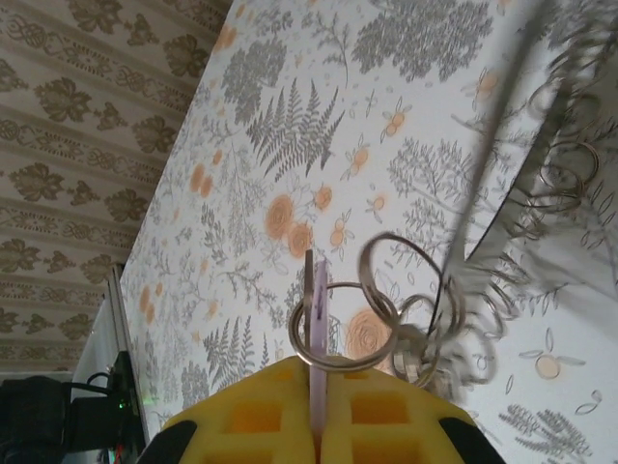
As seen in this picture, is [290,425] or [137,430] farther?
[137,430]

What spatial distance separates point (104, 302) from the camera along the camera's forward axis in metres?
0.72

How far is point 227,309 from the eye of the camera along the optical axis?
36.9cm

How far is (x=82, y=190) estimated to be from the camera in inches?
25.06

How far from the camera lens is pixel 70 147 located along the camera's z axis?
0.60 meters

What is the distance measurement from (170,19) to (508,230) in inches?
23.73

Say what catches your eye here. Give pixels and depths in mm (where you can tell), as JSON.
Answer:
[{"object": "floral-patterned counter", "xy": [290, 126], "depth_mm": 357}, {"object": "brownish-silver metal chain keyring", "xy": [431, 333]}, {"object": "purplish-grey thin metal key", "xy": [319, 324], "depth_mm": 69}]

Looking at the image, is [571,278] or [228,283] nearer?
[571,278]

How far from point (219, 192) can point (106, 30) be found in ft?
1.09

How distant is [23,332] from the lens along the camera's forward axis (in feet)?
2.32

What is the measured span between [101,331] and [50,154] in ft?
1.05

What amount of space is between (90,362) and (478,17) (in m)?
0.79

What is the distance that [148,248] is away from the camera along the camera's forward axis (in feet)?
1.95

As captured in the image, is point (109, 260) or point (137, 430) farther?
point (109, 260)

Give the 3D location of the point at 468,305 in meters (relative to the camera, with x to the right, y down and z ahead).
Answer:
(0.080, 0.038, 0.191)

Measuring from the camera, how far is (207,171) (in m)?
0.48

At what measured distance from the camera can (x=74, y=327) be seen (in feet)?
2.47

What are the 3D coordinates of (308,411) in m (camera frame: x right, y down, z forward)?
(-0.001, 0.032, 0.066)
